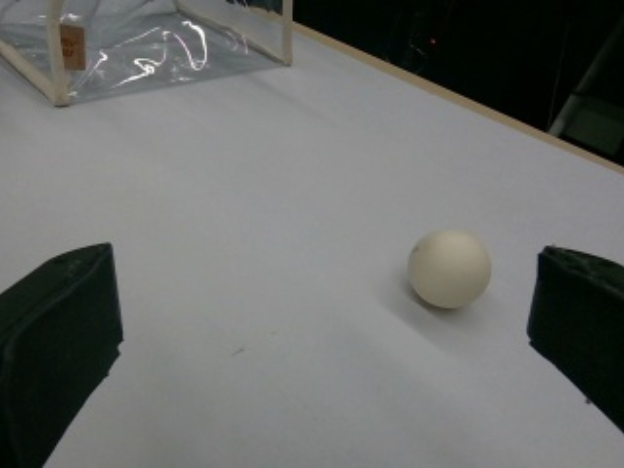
From this vantage point, how far off is the surface at (221, 160)?
=> 29.4 cm.
From this vantage point, how far off is the surface at (326, 246)?
=> 24.5 cm.
From this vantage point, how far off is the surface at (133, 131)?
=> 30.2 cm.
